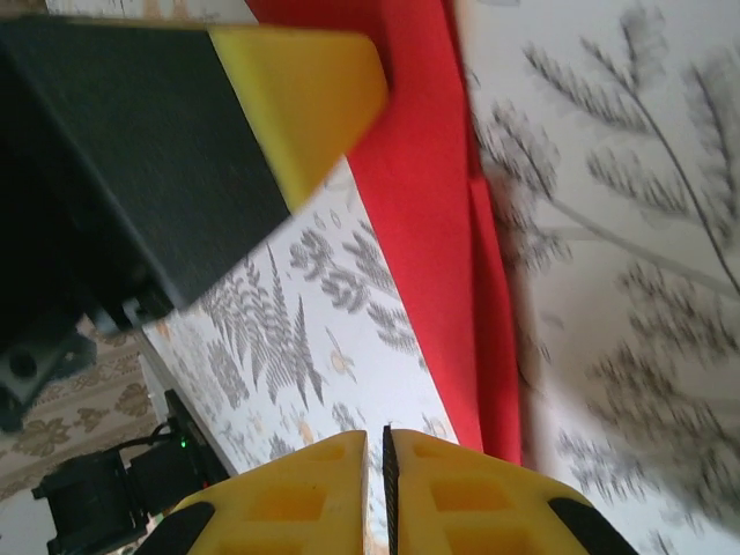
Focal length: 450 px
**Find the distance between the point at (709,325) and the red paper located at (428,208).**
Approx. 2.3 inches

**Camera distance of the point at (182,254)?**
Approx. 3.6 inches

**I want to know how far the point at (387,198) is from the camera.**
Approx. 4.6 inches

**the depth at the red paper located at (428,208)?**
Approx. 4.2 inches

